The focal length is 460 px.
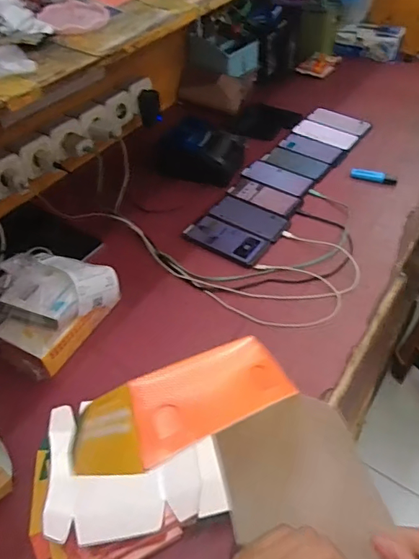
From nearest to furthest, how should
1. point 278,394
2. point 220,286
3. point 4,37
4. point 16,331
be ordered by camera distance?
point 278,394
point 4,37
point 16,331
point 220,286

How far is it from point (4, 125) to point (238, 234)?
54.1cm

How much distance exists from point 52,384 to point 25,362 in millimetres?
56

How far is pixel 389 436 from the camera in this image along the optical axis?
61.32 inches

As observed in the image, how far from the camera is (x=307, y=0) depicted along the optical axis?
1.41m

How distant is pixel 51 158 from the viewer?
103.9cm

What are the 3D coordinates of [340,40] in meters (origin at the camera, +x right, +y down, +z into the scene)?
(0.456, -0.831, 1.521)

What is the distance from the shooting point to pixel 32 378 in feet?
2.55

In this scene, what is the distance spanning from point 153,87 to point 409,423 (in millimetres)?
1308

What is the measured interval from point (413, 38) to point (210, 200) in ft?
3.44

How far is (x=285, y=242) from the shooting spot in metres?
0.93

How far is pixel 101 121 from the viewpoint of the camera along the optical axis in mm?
1134

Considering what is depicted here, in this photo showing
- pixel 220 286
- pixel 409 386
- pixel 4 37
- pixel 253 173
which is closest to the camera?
pixel 4 37

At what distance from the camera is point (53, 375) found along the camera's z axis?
778 millimetres

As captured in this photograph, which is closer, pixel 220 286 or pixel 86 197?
pixel 220 286

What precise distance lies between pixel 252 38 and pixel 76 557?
134.7 cm

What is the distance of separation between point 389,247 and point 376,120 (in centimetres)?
54.4

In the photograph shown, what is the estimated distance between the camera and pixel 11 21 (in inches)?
23.96

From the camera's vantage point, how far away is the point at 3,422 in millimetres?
750

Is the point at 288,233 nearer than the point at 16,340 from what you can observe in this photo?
No

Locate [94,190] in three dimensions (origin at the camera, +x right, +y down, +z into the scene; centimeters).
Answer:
(-25.4, -20.0, 103.6)

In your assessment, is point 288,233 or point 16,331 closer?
point 16,331

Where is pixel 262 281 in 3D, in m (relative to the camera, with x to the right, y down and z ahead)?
(0.099, 0.002, 0.869)
